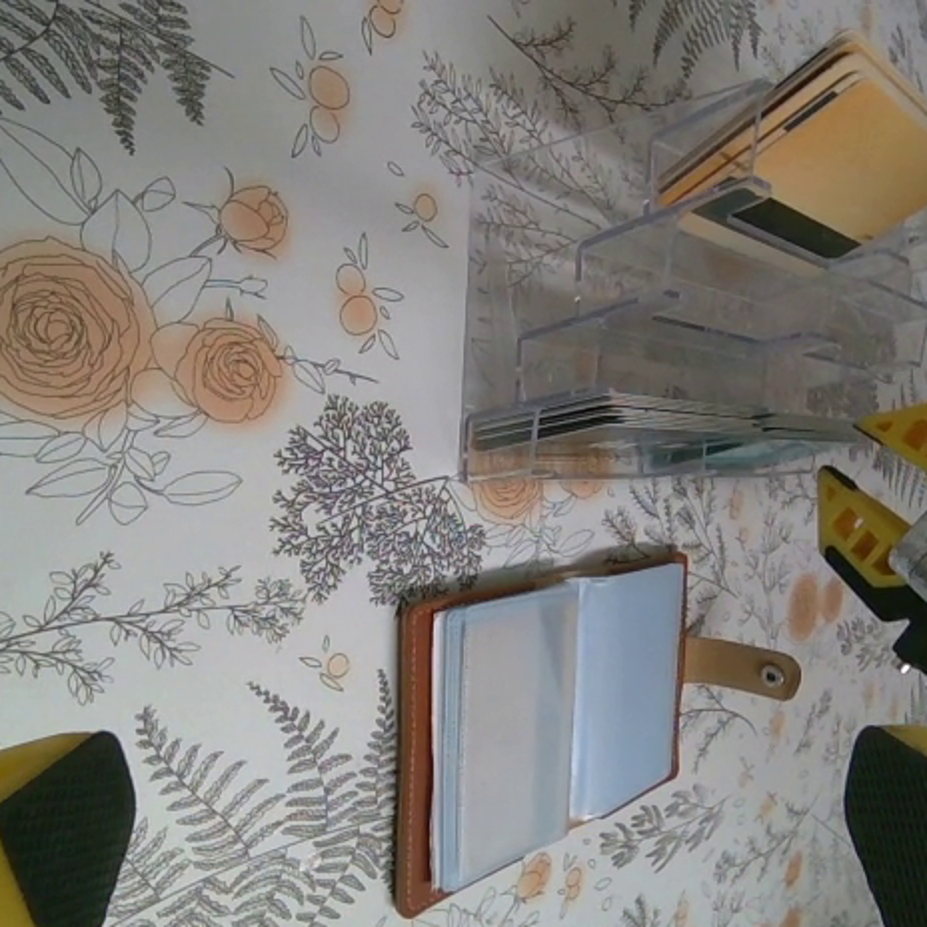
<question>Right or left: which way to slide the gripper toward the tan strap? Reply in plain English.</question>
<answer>Should be right.</answer>
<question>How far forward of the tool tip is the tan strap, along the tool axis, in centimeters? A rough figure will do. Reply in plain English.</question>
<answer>21 cm forward.</answer>
